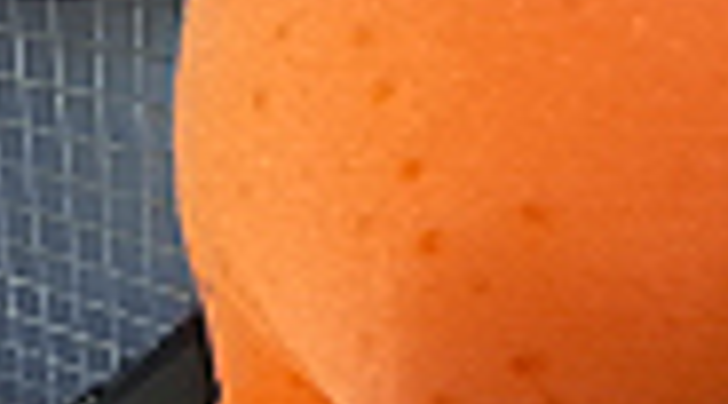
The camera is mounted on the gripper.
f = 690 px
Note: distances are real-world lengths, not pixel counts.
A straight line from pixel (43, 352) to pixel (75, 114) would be 355 millimeters long.
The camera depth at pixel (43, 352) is 888 millimeters.
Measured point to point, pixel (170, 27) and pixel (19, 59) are 197 millimeters apart.
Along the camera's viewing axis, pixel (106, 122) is 701 millimeters out.
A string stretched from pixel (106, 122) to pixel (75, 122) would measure 43 millimeters.
